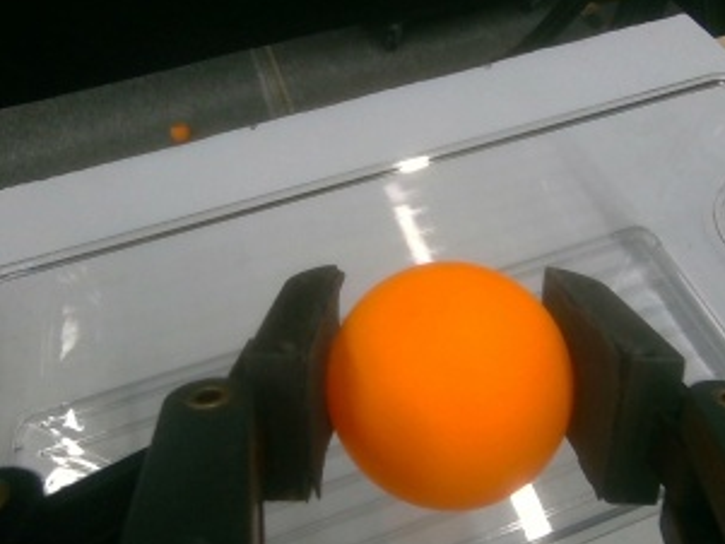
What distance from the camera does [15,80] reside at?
1141 mm

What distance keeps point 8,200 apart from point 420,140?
0.19 m

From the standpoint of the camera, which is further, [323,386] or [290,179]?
[290,179]

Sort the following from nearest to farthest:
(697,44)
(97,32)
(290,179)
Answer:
(290,179) → (697,44) → (97,32)

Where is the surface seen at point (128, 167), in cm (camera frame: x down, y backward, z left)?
(-4.9, -24.9, 10.8)

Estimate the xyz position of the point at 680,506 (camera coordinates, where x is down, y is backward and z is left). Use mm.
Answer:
(30, -64, -40)

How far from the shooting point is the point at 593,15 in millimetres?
1339

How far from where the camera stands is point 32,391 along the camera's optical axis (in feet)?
0.60

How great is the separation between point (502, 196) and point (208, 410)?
0.18 metres

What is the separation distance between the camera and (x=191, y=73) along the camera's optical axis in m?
1.27

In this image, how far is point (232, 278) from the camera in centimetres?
20.9

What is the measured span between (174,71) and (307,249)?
1244 mm

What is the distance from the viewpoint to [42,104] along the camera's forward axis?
1.24 m

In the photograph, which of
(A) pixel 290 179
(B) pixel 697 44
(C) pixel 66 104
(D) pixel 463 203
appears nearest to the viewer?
(D) pixel 463 203

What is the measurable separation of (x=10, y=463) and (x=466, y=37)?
1.38 m

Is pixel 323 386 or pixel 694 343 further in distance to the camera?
pixel 694 343

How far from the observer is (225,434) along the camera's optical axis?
61 mm

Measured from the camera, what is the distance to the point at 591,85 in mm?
262

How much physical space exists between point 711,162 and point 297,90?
1.17m

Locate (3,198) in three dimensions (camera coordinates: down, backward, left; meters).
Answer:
(-0.033, -0.240, 0.159)

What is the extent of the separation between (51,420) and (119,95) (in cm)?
124.4

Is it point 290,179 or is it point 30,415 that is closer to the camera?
point 30,415

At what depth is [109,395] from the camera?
188mm
